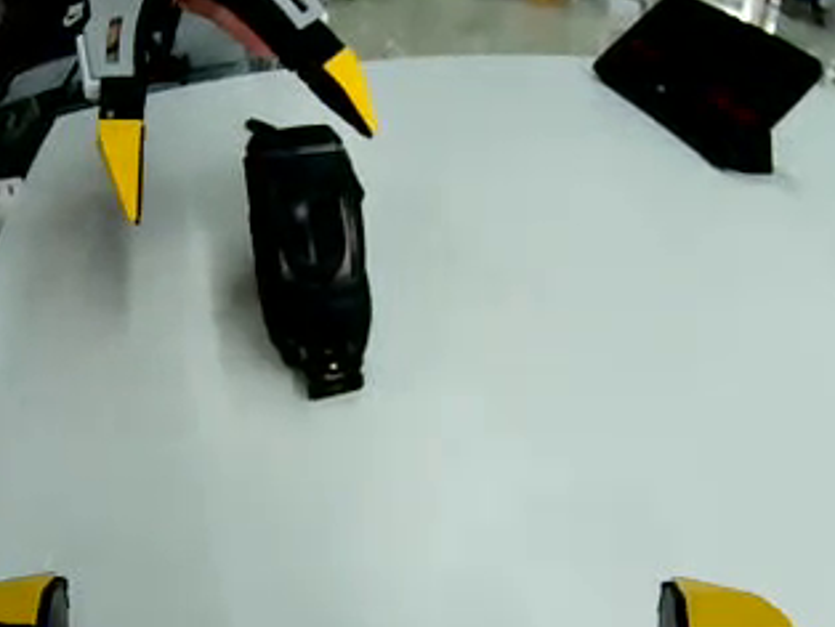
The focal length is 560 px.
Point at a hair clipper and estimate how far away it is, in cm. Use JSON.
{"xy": [309, 251], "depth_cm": 21.2}
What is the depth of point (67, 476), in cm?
19.9
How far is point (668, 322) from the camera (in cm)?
25.7
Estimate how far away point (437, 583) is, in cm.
17.1
